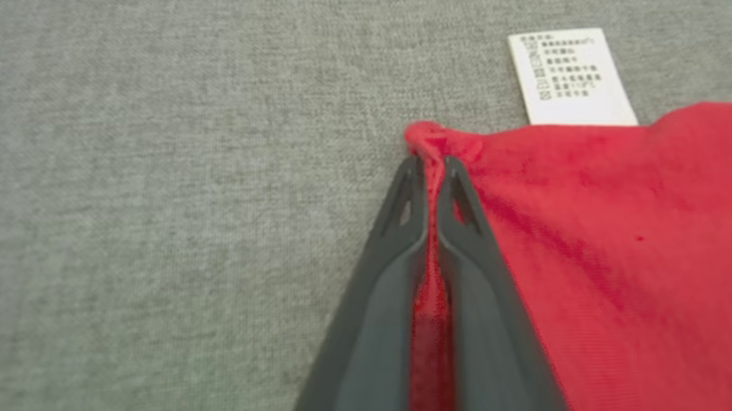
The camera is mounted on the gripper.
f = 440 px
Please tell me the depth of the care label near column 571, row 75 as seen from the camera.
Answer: around 101 millimeters
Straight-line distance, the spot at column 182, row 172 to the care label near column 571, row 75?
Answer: around 93 millimeters
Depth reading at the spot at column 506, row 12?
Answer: around 111 millimeters
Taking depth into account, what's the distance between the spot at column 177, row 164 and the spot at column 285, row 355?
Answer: around 45 millimeters
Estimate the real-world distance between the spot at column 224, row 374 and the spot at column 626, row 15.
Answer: around 130 millimeters
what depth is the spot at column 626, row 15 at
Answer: around 110 millimeters
